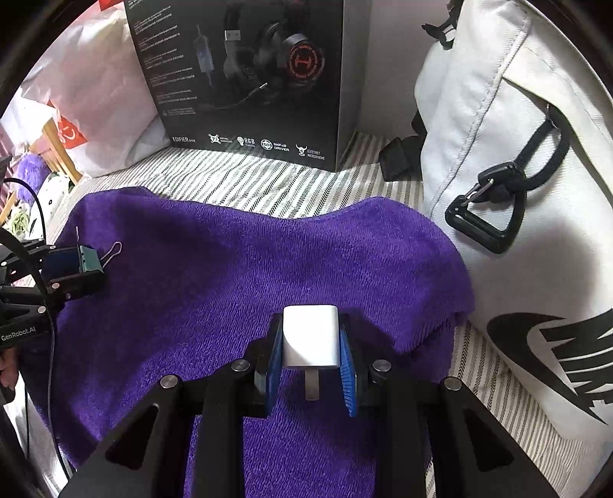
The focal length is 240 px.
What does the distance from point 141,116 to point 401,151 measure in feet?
0.944

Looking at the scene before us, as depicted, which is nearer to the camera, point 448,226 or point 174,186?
point 448,226

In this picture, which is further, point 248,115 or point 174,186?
point 174,186

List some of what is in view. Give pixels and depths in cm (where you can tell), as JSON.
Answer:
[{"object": "white plastic charger plug", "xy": [311, 341], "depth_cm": 10.1}, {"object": "white bag", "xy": [536, 230]}, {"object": "black box", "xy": [245, 77], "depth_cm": 13.5}]

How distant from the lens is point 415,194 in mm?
184

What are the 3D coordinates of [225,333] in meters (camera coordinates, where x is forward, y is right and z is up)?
(0.125, -0.049, -0.042)

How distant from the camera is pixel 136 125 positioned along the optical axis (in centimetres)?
18.7

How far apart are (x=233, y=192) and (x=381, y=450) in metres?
0.200

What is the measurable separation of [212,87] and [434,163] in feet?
0.605

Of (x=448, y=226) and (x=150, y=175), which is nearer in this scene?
(x=448, y=226)

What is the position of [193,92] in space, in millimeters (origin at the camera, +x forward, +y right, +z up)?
(155, -109, 155)

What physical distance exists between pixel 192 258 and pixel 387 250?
12.3cm

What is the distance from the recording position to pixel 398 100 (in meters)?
0.185

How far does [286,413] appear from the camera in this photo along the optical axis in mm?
103

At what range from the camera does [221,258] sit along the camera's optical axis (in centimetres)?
14.1

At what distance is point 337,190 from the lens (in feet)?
0.613

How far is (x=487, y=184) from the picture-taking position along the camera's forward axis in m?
0.067

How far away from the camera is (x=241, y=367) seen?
76 mm
